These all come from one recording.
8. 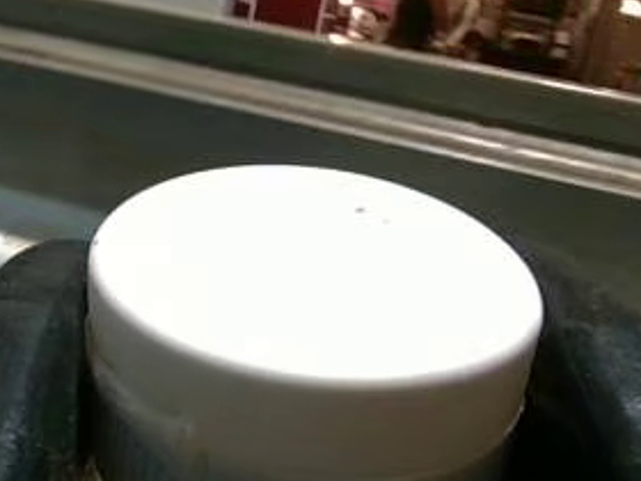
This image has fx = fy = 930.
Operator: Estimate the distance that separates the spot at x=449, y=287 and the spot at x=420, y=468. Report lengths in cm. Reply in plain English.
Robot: It comes to 1.6 cm.
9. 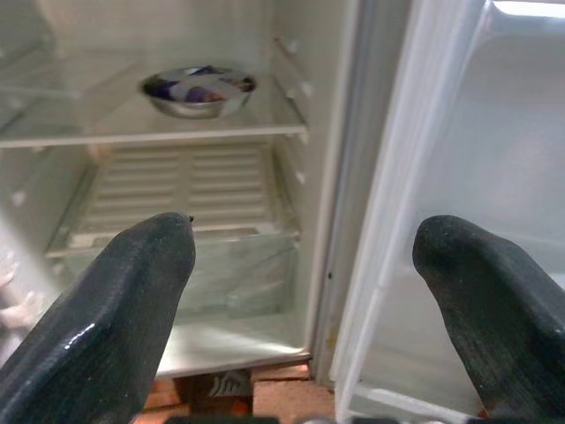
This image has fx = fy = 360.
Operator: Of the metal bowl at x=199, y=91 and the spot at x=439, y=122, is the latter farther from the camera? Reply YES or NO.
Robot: NO
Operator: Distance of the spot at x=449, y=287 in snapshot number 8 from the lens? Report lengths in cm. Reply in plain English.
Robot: Roughly 7.8 cm from the viewpoint.
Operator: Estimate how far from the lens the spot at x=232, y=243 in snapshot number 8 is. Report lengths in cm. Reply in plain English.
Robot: Looks like 8.0 cm.
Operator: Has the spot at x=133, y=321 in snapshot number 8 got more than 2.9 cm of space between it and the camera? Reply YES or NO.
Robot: YES
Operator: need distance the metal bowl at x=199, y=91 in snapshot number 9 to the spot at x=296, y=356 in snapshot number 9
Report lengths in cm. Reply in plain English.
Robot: About 47.6 cm apart.
